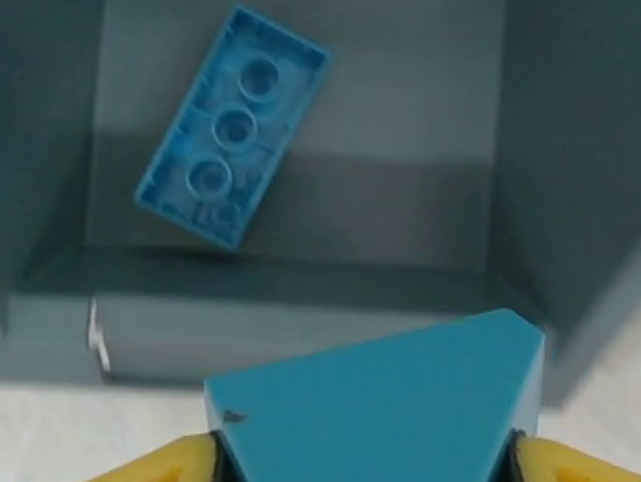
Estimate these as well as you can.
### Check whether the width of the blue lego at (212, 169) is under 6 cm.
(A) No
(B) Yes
B

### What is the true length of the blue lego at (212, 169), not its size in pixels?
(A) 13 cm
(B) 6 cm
B

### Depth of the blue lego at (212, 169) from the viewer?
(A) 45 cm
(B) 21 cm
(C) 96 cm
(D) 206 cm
B

